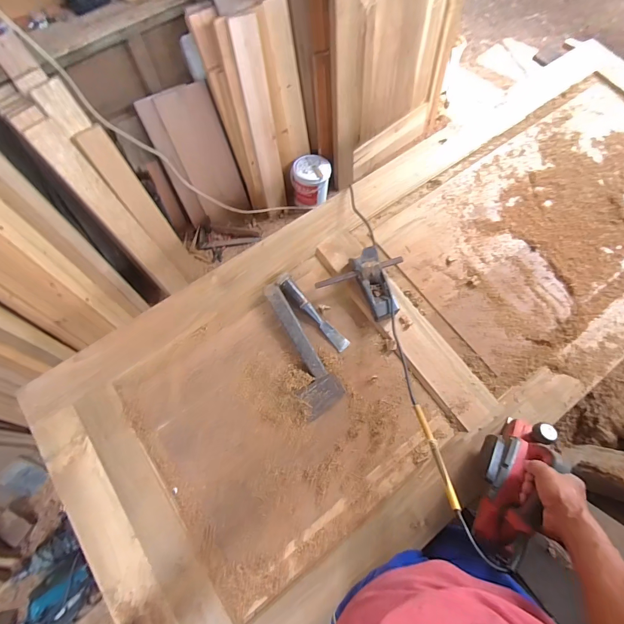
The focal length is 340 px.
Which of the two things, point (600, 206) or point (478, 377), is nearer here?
point (478, 377)

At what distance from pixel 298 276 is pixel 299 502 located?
1.736 ft

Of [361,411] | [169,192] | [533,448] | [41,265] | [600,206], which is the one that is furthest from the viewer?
[169,192]

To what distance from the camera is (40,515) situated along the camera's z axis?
1102 mm

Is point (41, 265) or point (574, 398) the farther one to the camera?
point (41, 265)

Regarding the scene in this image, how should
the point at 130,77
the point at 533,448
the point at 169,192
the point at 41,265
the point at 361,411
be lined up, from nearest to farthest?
the point at 533,448 < the point at 361,411 < the point at 41,265 < the point at 130,77 < the point at 169,192

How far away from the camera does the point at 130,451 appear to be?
733 mm

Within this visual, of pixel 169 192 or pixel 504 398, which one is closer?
pixel 504 398

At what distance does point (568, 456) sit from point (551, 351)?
46.5cm

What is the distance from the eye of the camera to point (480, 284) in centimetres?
89.9

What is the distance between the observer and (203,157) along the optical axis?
154.2cm

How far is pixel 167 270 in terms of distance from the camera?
57.03 inches

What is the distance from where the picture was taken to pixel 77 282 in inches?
47.32

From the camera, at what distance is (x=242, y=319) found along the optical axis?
2.826 ft

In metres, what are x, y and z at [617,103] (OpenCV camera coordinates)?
(0.976, -0.665, 1.090)

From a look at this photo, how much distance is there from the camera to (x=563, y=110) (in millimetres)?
1090

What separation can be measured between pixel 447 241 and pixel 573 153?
1.738 feet

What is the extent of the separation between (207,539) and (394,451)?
42.8 centimetres

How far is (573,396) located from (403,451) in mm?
425

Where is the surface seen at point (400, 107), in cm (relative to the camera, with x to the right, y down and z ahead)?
(44.9, -104.1, 173.4)

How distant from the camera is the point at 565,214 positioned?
0.969m

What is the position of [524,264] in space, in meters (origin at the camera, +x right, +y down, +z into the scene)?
(0.577, -0.128, 0.924)

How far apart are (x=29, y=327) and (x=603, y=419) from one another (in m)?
2.089
